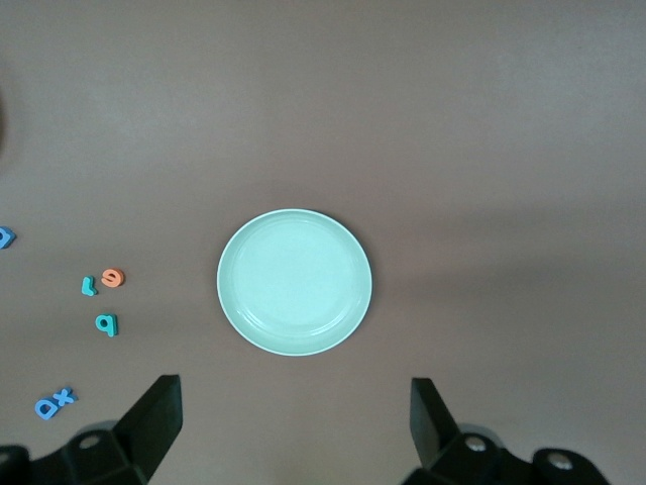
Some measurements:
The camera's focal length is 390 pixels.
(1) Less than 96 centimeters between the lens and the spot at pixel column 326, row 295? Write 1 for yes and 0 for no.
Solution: 1
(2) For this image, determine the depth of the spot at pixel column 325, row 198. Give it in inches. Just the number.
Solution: 19.6
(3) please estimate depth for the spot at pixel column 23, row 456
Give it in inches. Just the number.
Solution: 5.0
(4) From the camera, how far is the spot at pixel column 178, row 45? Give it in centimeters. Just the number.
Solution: 45.9
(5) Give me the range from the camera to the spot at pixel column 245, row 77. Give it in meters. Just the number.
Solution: 0.466
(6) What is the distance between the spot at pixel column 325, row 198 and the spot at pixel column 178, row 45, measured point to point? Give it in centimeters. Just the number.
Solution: 25.2
